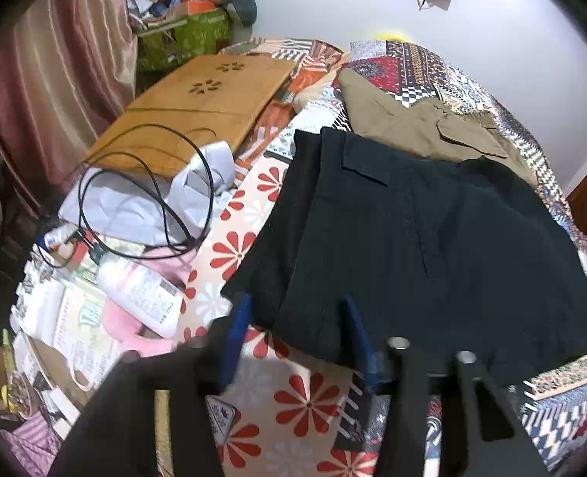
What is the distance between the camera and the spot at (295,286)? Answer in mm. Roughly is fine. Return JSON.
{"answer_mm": 132}

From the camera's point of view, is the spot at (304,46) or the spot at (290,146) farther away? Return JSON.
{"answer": "spot at (304,46)"}

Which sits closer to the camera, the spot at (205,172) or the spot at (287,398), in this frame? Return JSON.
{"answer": "spot at (287,398)"}

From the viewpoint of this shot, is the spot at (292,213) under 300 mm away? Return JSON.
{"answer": true}

